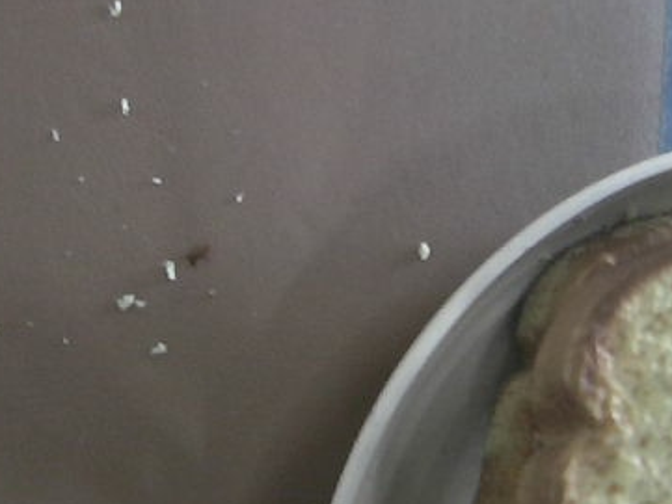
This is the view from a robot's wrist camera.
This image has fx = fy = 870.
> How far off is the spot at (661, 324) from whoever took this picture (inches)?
It's about 5.6 in away.
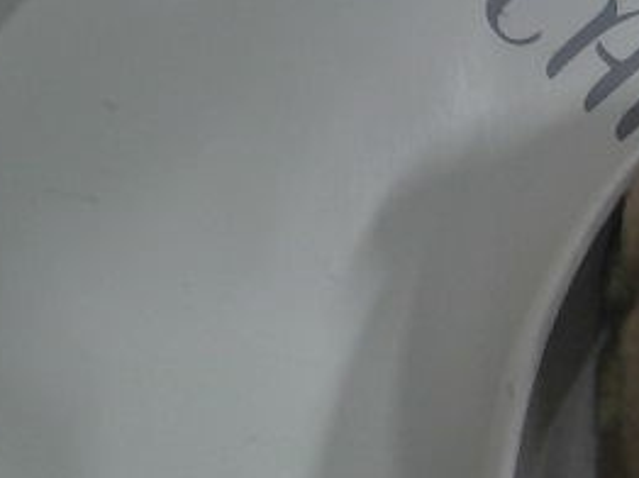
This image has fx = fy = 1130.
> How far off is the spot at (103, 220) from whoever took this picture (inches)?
It's about 7.5 in away.
